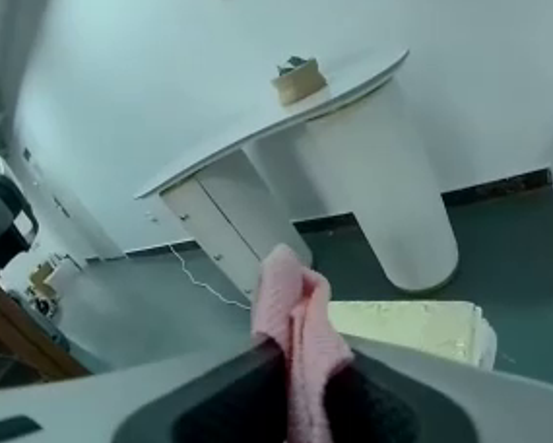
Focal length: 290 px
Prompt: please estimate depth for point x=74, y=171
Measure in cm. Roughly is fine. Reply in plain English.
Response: The camera is separated from point x=74, y=171 by 268 centimetres.

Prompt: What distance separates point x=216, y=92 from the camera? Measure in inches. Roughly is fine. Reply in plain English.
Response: The z-distance from the camera to point x=216, y=92 is 53 inches.

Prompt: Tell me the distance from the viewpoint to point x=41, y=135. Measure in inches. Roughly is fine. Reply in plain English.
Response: The distance from the camera to point x=41, y=135 is 102 inches.

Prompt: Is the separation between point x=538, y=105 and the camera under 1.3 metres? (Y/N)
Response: Y

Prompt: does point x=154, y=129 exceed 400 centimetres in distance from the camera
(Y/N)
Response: N

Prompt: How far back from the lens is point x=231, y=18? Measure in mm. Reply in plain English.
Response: Seen from the camera, point x=231, y=18 lies at a depth of 1068 millimetres.

